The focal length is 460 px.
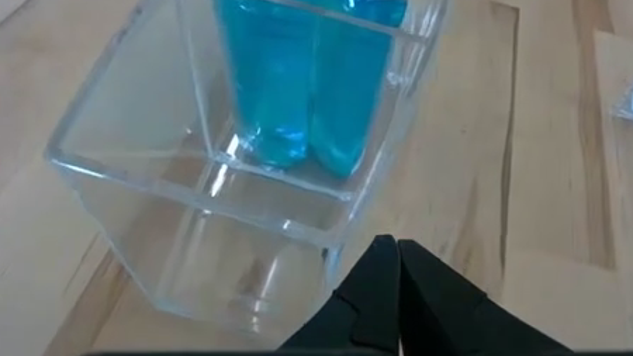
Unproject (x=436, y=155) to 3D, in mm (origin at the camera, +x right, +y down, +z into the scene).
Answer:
(46, -8, 169)

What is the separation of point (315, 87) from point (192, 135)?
0.184ft

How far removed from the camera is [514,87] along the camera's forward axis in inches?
7.60

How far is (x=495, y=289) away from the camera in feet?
0.47

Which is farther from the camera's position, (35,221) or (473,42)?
(473,42)

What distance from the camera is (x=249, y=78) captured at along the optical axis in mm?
133

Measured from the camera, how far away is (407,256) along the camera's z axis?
0.308 feet

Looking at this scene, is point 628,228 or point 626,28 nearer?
point 628,228

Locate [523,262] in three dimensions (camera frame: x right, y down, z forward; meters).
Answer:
(0.070, 0.029, 0.148)

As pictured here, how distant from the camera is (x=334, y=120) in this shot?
0.468ft

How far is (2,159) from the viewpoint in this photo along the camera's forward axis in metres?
0.15

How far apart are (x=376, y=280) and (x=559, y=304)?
0.306ft

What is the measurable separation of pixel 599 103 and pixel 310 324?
0.617 ft

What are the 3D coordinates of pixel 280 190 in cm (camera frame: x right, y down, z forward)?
(-1.2, 0.4, 15.8)

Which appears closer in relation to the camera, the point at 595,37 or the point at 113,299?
the point at 113,299

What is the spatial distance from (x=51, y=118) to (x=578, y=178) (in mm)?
196

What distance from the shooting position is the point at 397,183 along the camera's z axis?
161 millimetres

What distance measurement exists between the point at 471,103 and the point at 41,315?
0.541ft

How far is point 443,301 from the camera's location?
72mm

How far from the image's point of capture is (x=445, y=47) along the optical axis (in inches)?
8.01
